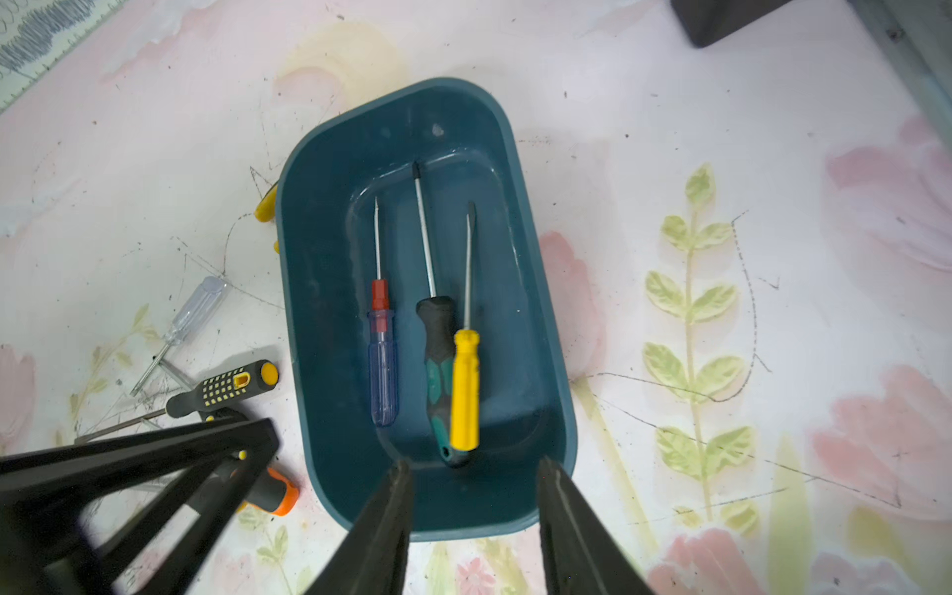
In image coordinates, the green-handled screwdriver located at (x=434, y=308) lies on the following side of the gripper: left.
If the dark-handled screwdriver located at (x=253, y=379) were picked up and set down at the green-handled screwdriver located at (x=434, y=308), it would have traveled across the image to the right.
